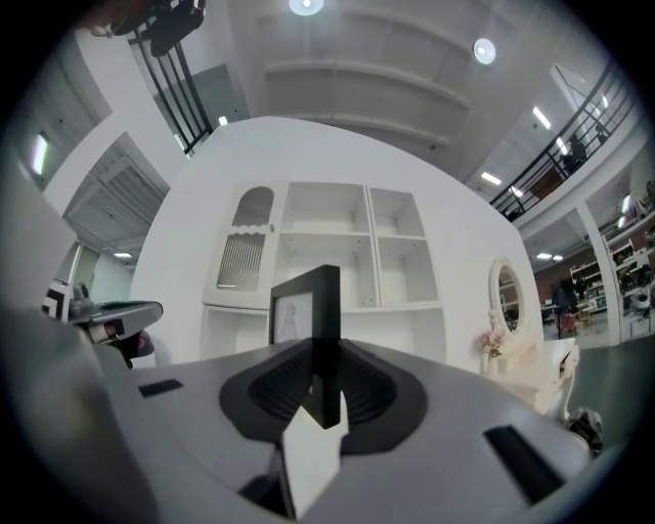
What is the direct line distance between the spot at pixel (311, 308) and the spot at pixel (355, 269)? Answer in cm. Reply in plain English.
Close to 73.7 cm.

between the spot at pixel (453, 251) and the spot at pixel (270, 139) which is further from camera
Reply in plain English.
The spot at pixel (270, 139) is further away.

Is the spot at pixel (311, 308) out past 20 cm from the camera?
Nope.

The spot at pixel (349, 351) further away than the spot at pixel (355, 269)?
Nope.

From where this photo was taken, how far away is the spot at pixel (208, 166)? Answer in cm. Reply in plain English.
Somewhere near 104.9 cm.

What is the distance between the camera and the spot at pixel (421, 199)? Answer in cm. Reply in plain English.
Depth: 108.8 cm.

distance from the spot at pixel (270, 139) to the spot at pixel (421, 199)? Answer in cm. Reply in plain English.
About 152.4 cm apart.

